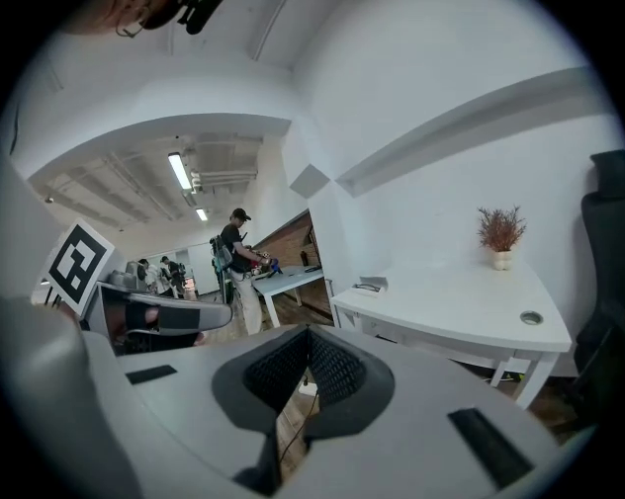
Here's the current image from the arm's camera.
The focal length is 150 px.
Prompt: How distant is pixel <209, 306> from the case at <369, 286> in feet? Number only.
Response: 2.1

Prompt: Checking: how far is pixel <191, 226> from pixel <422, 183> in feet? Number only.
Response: 20.3

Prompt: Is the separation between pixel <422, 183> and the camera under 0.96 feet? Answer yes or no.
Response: no

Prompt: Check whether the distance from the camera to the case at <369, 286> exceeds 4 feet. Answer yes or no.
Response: no

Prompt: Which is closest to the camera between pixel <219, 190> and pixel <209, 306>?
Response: pixel <209, 306>

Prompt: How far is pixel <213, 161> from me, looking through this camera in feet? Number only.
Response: 8.1

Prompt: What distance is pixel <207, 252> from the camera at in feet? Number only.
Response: 14.9

